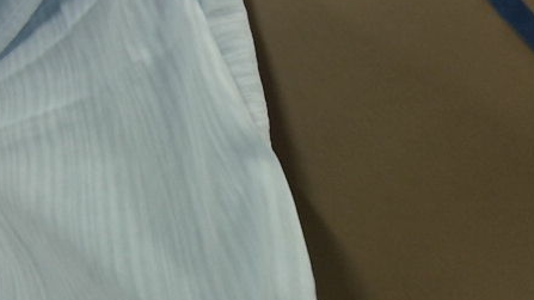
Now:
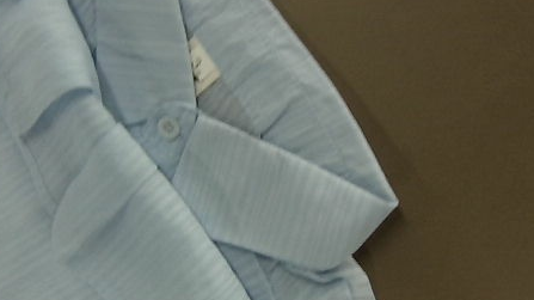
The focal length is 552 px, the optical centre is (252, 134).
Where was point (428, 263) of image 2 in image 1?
out of view
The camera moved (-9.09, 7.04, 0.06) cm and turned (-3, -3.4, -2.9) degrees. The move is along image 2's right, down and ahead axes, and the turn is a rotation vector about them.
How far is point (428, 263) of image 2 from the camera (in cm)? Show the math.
In image 1: out of view, so can't triangulate
Estimated depth ≈ 25.4 cm
